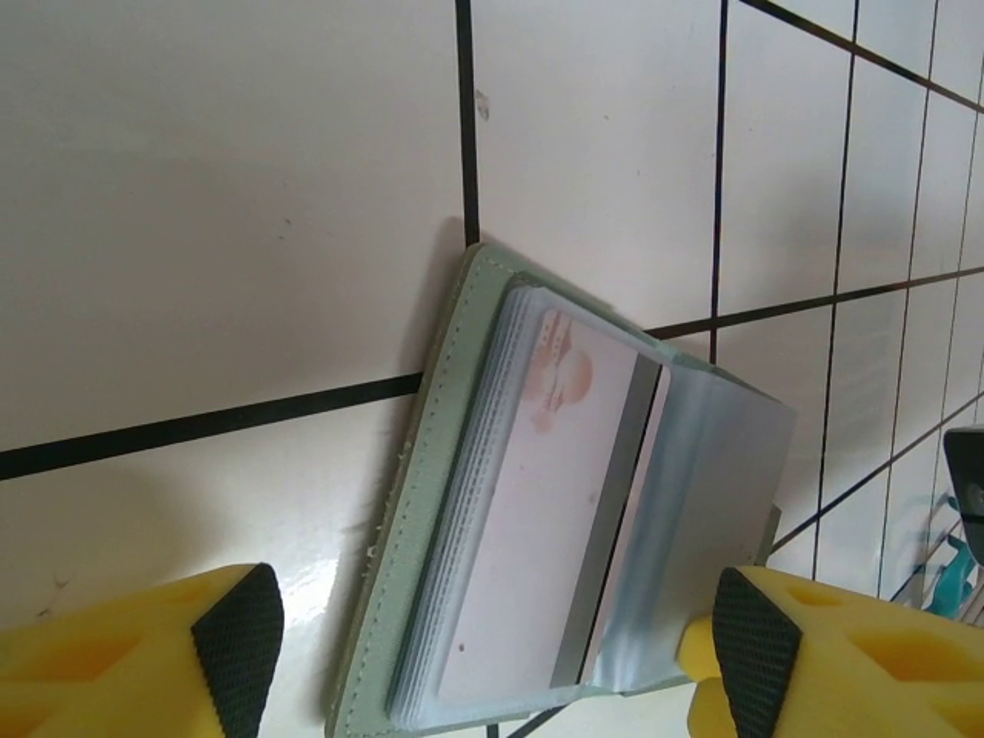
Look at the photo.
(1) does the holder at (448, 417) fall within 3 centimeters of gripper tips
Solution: no
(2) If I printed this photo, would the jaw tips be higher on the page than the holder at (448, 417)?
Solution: no
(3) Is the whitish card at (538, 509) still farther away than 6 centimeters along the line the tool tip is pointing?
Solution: no
